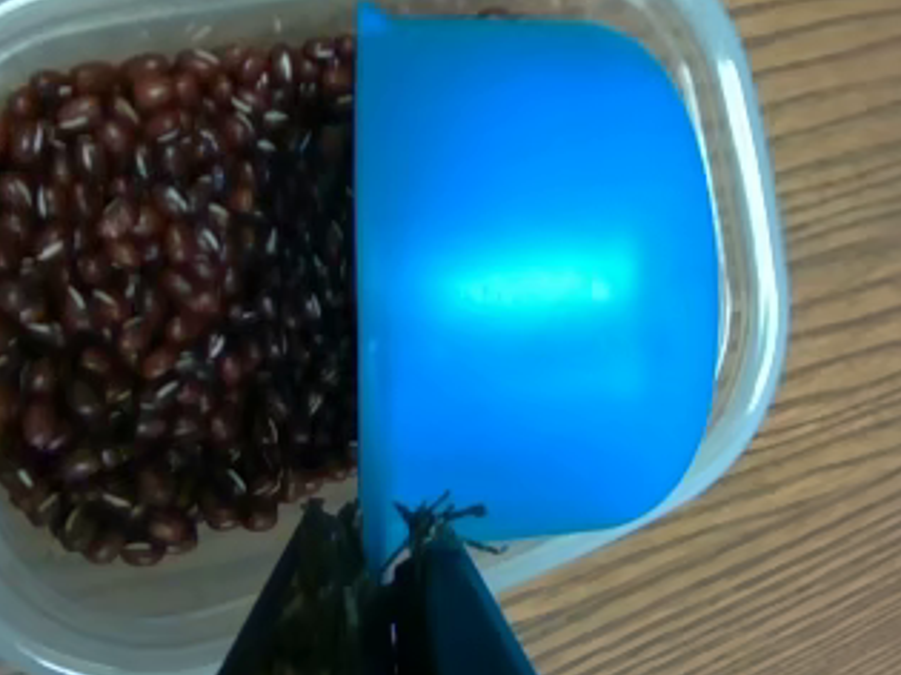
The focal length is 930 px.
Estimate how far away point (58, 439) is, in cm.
15.3
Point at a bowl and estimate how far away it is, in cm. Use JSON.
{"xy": [118, 630], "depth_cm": 14.1}
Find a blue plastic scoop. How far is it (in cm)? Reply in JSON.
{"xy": [539, 287], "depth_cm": 10.1}
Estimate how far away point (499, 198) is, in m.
0.10
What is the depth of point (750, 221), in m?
0.18
